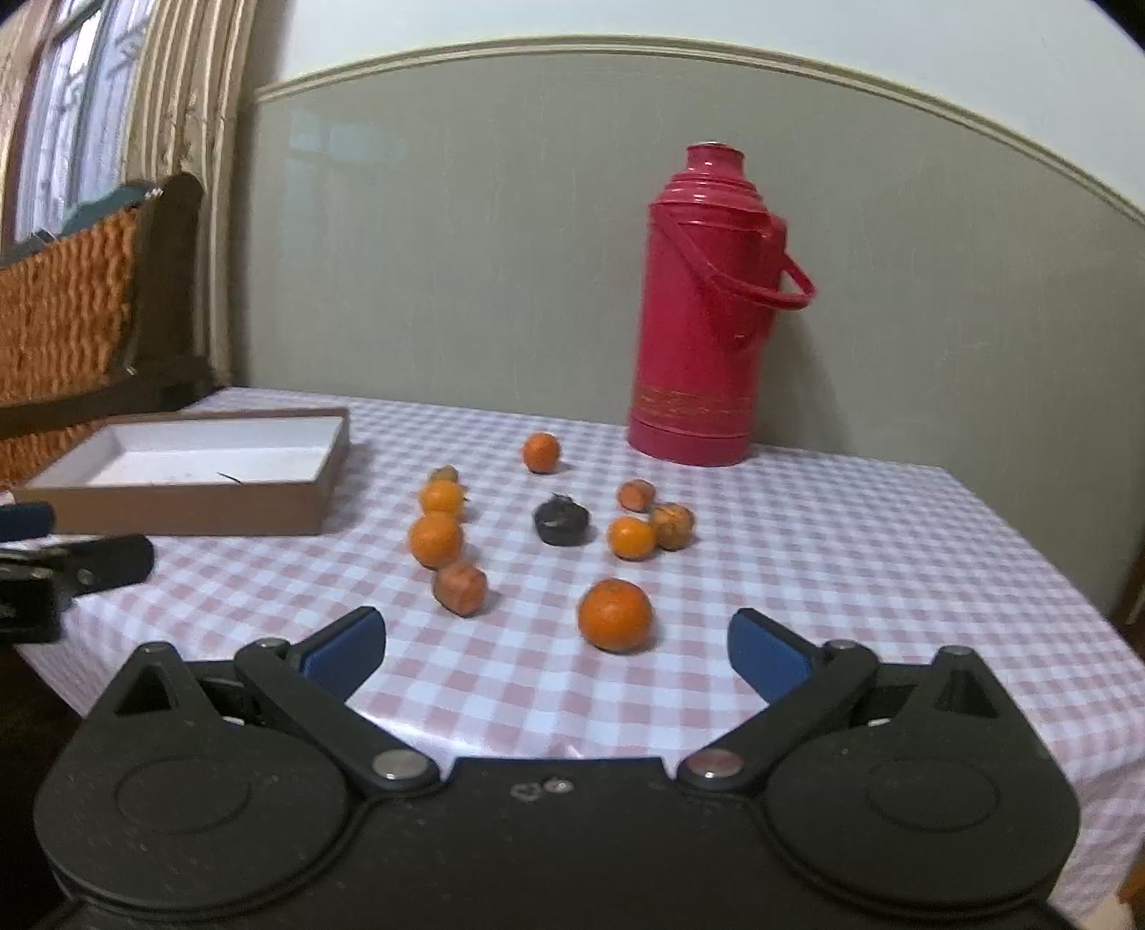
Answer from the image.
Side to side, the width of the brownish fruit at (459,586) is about 3.2 centimetres.
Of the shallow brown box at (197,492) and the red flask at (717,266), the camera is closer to the shallow brown box.
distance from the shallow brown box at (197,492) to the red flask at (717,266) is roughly 51.8 centimetres
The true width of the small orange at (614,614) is 4.0 centimetres.
